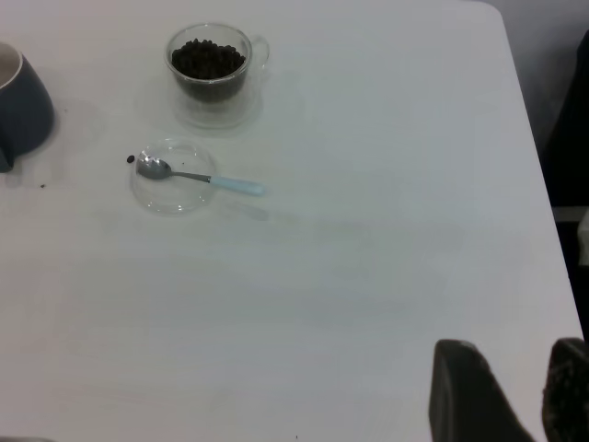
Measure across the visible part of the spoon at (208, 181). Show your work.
True size ≈ 12.8 cm
Opposite edges: (137, 164), (261, 195)
Size in the image = √((261 − 137)² + (195 − 164)²) = 128 px
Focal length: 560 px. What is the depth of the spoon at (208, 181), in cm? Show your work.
Depth = focal length × true size / size in the image = 560 × 12.8 / 128 = 56.0 cm
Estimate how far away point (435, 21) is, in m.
0.714
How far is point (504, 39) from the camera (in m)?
0.701
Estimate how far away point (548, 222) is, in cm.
55.9
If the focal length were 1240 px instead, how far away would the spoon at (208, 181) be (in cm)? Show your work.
Depth = focal length × true size / size in the image = 1240 × 12.8 / 128 = 124.0 cm
